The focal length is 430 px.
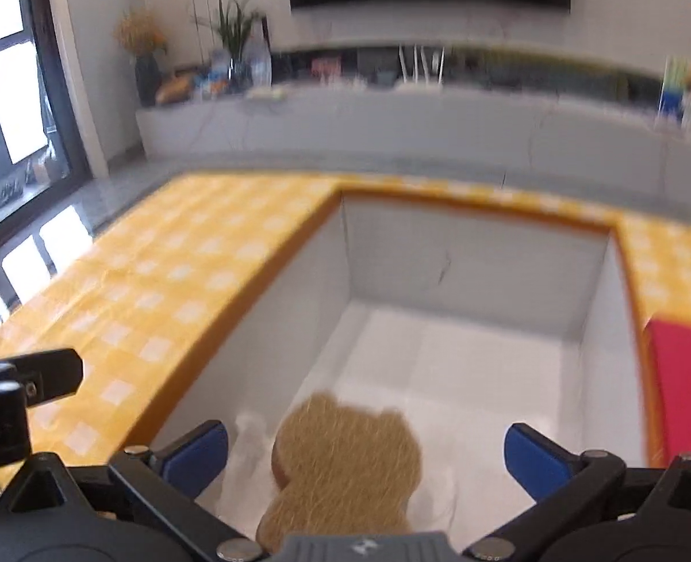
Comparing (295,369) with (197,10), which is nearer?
(295,369)

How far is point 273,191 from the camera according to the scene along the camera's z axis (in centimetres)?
60.0

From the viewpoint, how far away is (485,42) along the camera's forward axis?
4.848 feet

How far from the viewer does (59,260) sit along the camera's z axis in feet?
4.67

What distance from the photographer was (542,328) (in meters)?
0.30

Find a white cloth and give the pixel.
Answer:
(251, 442)

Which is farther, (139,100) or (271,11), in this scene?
(139,100)

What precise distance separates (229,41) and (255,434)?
1.98m

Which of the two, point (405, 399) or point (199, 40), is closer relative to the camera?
point (405, 399)

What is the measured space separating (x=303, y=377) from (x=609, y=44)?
5.663 ft

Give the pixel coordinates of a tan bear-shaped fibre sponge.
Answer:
[346,470]

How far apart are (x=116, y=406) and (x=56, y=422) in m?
0.07

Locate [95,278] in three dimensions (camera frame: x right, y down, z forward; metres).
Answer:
(-0.319, -0.010, 0.481)

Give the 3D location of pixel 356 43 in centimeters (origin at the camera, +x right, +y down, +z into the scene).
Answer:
(3.6, -105.3, 169.1)

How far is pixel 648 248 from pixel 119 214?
1.82 metres

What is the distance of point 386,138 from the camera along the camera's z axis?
1663 millimetres

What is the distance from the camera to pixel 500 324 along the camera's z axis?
31.6cm

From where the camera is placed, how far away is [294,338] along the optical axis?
295 millimetres

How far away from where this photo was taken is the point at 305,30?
68.24 inches
